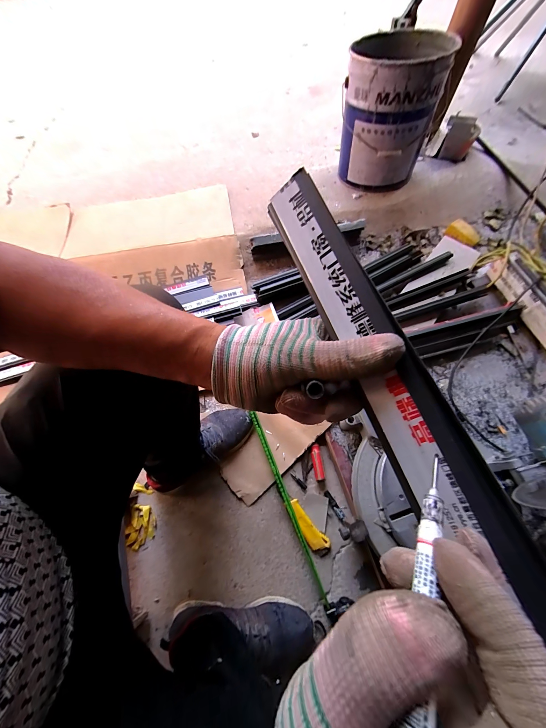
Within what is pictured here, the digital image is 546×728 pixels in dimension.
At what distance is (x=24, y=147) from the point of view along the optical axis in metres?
1.188

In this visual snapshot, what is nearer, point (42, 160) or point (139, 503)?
point (139, 503)

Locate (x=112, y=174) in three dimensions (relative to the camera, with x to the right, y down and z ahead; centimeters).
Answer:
(-64.7, -76.6, 106.9)

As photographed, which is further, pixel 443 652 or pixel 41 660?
pixel 41 660

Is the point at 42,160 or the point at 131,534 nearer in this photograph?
the point at 131,534

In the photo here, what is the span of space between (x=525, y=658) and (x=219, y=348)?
0.198 meters

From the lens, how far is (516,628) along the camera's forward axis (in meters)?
0.085

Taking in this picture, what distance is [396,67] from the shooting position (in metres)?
0.674

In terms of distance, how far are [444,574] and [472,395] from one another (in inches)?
31.07

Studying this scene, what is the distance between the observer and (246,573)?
23.32 inches

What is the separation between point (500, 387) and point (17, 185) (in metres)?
1.829

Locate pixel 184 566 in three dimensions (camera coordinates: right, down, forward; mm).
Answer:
(-200, 460, 601)

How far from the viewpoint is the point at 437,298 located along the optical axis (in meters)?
0.809

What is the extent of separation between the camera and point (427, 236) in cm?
92.0

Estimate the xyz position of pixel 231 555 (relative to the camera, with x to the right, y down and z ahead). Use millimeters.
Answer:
(-95, 438, 606)

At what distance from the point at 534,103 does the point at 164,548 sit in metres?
2.153

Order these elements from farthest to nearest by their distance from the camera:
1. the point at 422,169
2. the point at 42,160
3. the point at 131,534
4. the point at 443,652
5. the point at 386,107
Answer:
the point at 42,160, the point at 422,169, the point at 386,107, the point at 131,534, the point at 443,652

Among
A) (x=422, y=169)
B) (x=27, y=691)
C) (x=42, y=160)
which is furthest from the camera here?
(x=42, y=160)

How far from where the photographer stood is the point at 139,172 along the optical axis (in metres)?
1.067

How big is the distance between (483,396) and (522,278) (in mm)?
350

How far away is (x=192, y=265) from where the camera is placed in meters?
0.848

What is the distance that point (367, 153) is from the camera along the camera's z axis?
85.8 cm

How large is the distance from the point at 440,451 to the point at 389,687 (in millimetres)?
111
